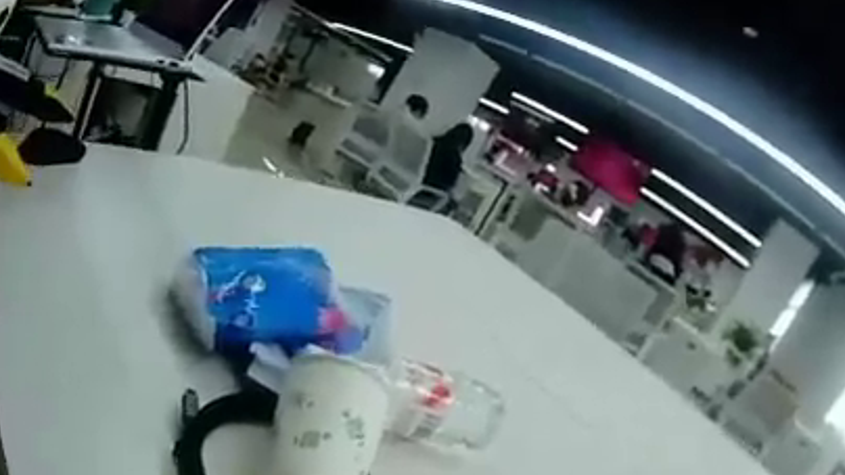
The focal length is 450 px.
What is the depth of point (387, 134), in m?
3.497
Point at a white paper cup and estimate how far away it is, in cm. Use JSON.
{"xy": [335, 398], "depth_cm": 23.6}
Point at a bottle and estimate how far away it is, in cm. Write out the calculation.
Pixel: (442, 409)
Edge pixels: (433, 443), (451, 372)
Size in the image = √((451 − 433)² + (443 − 372)²) = 73 px
Physical size ≈ 5.9 cm
Depth = focal length × physical size ÷ size in the image = 450 × 5.9 ÷ 73 = 36.4 cm
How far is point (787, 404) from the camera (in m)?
2.352
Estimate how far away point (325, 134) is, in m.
4.693
